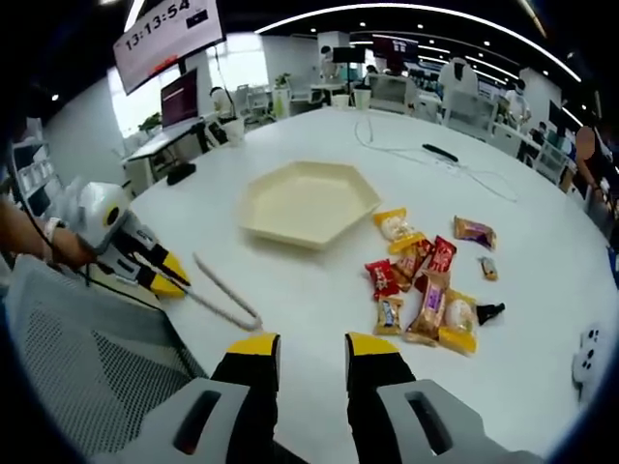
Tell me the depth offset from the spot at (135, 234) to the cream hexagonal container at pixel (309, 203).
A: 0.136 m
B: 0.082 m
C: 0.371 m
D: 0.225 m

A: 0.136 m

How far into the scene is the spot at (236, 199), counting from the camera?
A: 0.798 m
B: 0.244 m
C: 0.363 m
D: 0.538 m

C: 0.363 m

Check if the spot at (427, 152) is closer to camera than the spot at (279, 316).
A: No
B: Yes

A: No

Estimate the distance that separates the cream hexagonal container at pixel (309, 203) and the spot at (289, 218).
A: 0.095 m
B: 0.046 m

B: 0.046 m

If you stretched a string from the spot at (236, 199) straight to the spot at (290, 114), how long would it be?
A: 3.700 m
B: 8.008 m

A: 3.700 m

